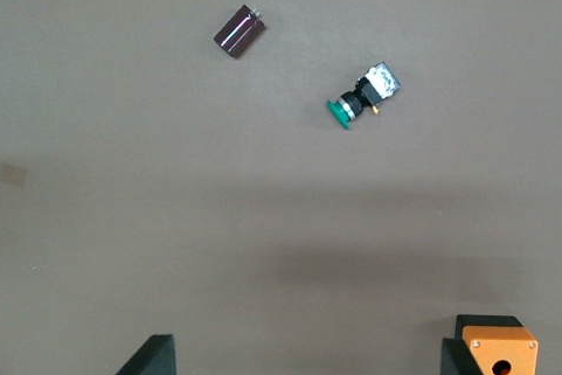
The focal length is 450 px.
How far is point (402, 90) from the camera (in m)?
0.52
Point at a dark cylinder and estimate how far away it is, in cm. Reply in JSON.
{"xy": [237, 30], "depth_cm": 48.3}
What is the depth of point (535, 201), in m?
0.54
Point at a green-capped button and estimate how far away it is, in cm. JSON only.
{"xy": [362, 96], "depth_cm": 49.6}
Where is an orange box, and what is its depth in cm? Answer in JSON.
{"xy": [500, 359], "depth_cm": 50.9}
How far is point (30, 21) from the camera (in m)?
0.50
